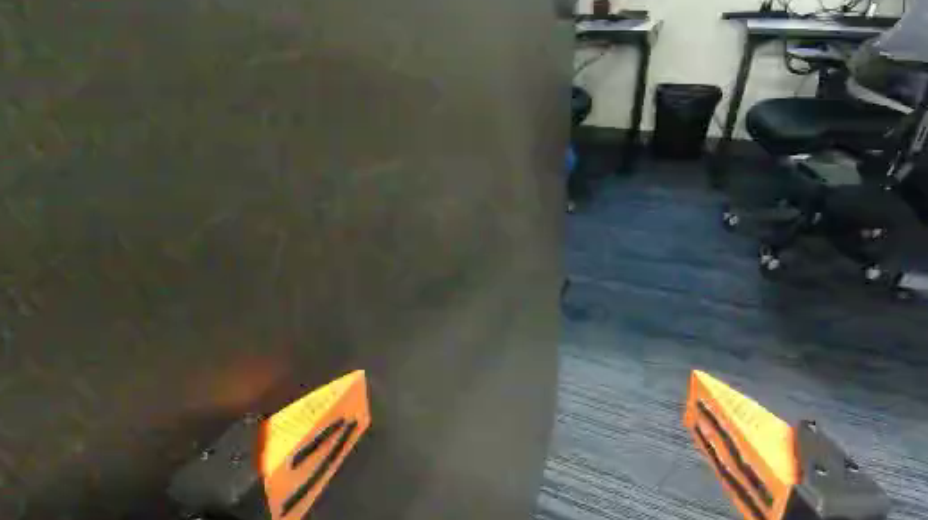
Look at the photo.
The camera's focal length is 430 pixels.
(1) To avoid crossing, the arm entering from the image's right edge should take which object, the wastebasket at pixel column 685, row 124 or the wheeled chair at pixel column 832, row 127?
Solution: The wheeled chair.
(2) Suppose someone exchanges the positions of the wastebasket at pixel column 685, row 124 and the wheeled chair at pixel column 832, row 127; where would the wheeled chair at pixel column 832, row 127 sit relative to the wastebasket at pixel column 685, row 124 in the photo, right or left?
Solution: Left.
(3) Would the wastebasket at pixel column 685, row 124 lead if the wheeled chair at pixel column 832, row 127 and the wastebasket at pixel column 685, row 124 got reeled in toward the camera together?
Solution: No.
